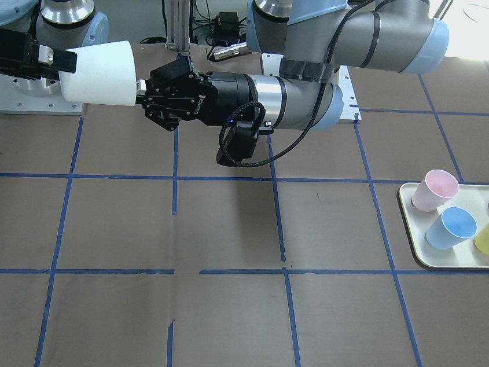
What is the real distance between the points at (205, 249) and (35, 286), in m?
0.360
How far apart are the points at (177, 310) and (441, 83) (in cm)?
100.7
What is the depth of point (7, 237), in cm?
87.3
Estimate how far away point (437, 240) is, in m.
0.879
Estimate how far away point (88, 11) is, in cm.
87.1
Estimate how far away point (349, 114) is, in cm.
108.6
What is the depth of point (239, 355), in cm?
77.2
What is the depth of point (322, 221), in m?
0.930
